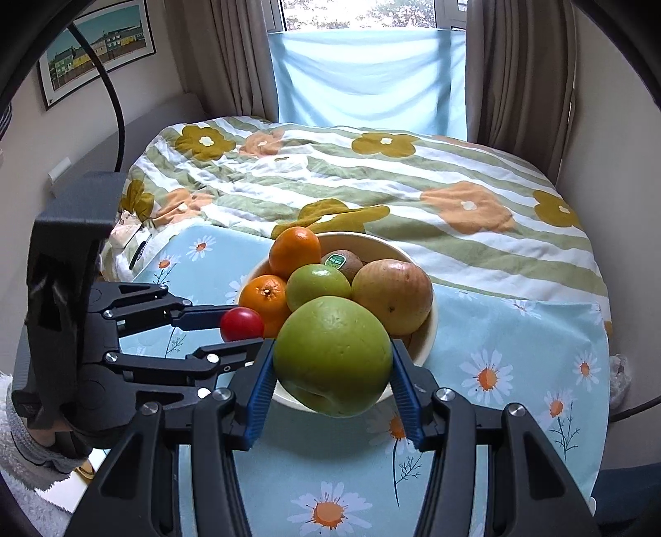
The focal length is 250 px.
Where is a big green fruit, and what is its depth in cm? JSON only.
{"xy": [331, 351], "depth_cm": 8.7}
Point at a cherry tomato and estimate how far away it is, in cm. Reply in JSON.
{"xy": [242, 323], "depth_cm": 16.9}
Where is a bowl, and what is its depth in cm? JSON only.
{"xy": [370, 248], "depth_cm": 28.3}
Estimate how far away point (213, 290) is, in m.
0.309
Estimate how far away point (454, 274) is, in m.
0.506
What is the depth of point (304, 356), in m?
0.088
